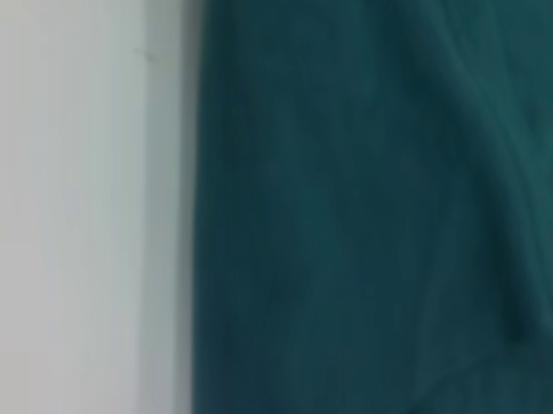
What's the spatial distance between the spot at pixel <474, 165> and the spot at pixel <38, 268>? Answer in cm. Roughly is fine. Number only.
12
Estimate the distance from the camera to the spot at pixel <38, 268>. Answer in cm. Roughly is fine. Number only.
17
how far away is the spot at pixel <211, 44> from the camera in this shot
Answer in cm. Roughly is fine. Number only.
20
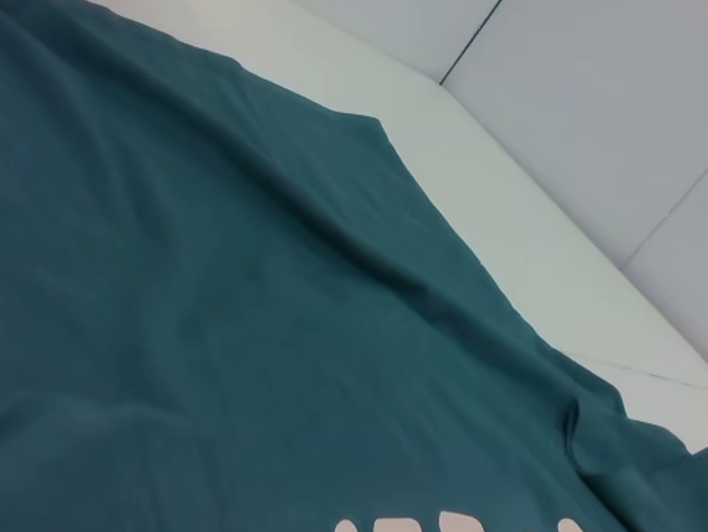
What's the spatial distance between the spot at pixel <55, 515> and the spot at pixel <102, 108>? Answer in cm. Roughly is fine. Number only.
29
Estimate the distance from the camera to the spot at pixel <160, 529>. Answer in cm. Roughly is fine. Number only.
26
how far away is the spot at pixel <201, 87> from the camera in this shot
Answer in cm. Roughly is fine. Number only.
60
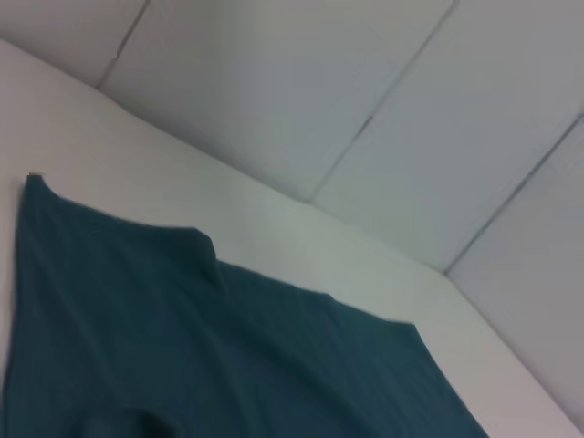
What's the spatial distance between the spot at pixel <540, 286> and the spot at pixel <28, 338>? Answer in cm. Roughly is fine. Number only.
92
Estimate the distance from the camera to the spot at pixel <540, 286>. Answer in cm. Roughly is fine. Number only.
102
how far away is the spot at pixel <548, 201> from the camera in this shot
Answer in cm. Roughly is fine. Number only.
106
